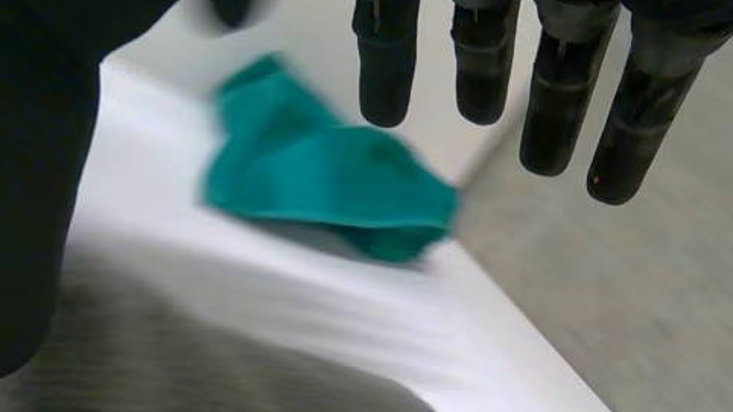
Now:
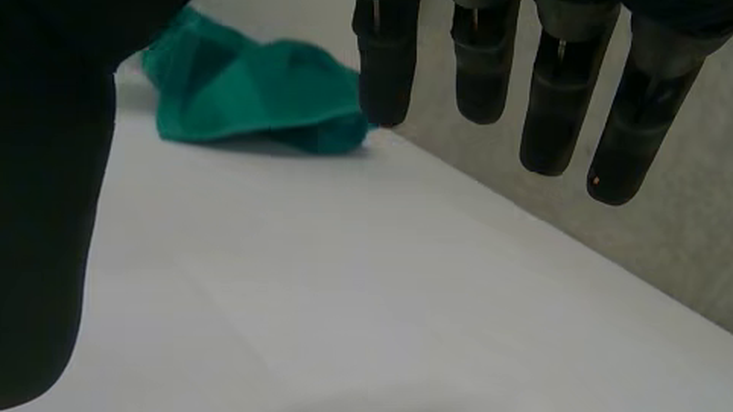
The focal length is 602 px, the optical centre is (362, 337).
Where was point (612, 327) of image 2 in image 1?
out of view
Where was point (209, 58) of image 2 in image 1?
[283, 123]
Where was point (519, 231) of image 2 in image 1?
[567, 404]
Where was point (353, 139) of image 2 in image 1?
[413, 249]
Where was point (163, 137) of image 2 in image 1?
[207, 201]
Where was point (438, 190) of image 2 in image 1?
[490, 330]
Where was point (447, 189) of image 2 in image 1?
[499, 328]
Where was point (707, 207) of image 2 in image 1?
out of view
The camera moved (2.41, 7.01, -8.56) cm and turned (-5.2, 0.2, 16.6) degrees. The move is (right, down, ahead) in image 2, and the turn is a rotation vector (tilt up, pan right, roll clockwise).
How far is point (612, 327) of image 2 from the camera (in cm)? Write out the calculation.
In image 1: out of view, so can't triangulate
Depth by eye ≈ 48.7 cm
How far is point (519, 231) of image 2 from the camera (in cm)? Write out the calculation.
In image 1: (567, 404)
Lens distortion: small
Corrected for the turn = (567, 404) rotated by (5.2, -0.2, -16.6) degrees = (567, 289)
Disparity in y = 289 − 231 = 58 px
Pixels from centre = 289 − 337 = -48 px
Depth = (focal length × move down − pixels from centre × move ahead) / disparity = (602 × 7.01 − (-48) × (-8.56)) / 58 = (4220.02 − 410.88) / 58 = 3809.14 / 58 = 65.7 cm
